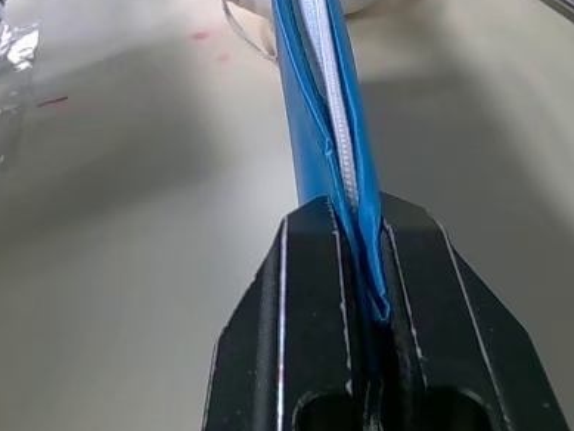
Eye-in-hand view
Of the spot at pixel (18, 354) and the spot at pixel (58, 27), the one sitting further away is the spot at pixel (58, 27).
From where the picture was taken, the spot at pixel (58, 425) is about 6.5 inches away.
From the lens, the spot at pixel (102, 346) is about 7.0 inches away.
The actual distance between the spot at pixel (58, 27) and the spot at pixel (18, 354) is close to 9.0 inches.
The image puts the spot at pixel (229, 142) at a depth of 8.9 inches.
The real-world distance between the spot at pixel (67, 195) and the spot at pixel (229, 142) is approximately 2.7 inches.
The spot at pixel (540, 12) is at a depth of 9.2 inches.
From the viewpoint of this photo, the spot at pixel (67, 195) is 9.0 inches away.
